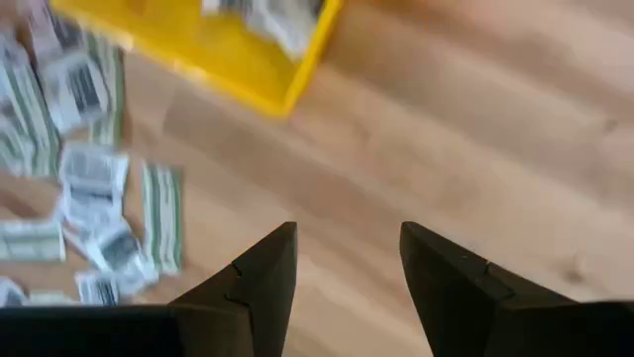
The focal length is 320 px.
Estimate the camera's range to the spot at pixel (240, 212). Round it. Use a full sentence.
Along the camera's viewing axis, the spot at pixel (240, 212) is 23 centimetres out.
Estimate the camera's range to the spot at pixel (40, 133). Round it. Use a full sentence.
Along the camera's viewing axis, the spot at pixel (40, 133) is 25 centimetres out.
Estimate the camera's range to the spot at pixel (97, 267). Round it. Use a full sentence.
Along the camera's viewing axis, the spot at pixel (97, 267) is 26 centimetres out.
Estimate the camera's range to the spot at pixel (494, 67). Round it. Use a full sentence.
Along the camera's viewing axis, the spot at pixel (494, 67) is 18 centimetres out.
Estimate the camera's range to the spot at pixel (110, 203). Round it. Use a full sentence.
Along the camera's viewing axis, the spot at pixel (110, 203) is 25 centimetres out.
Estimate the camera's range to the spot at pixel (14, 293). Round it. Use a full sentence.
Along the camera's viewing axis, the spot at pixel (14, 293) is 28 centimetres out.
